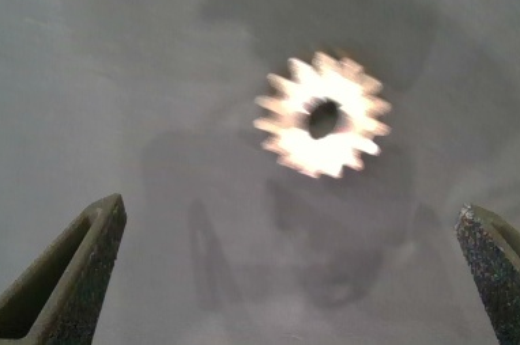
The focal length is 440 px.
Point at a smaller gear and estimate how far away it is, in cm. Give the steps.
Pixel: (326, 105)
Opposite edges: (297, 170), (349, 59)
Size in the image = √((349 - 297)² + (170 - 59)²) = 123 px
Actual size ≈ 4.1 cm
Depth = focal length × actual size / size in the image = 440 × 4.1 / 123 = 14.7 cm
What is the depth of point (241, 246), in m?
0.207
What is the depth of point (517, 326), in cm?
9.6
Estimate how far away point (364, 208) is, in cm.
19.5
